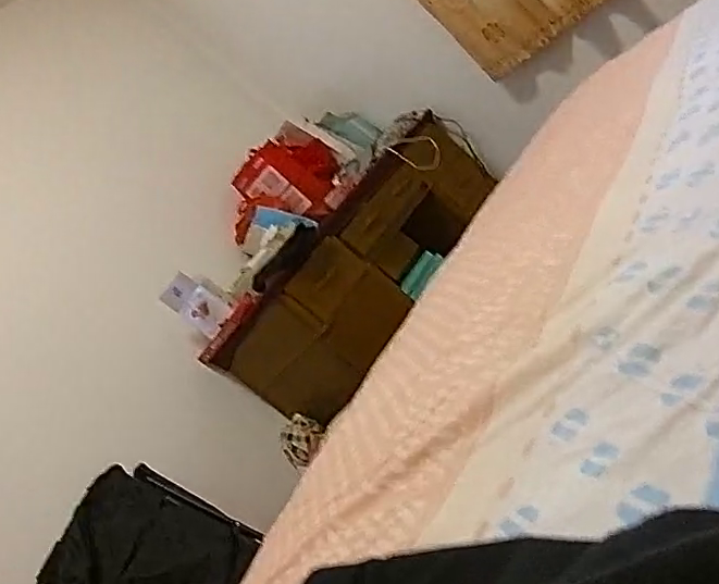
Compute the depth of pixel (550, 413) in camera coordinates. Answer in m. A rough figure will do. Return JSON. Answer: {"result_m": 0.4}
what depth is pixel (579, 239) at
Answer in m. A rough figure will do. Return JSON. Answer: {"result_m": 0.6}
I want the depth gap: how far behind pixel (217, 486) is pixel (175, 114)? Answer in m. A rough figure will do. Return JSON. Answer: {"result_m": 0.6}
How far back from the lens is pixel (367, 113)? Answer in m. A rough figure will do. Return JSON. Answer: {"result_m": 2.9}
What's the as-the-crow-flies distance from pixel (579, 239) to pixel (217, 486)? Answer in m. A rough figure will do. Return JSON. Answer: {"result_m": 1.9}
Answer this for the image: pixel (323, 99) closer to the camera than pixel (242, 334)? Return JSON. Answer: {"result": false}
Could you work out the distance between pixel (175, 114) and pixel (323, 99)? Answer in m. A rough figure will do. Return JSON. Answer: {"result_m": 0.6}
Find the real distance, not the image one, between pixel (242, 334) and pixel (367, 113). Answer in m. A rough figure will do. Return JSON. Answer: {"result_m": 1.2}
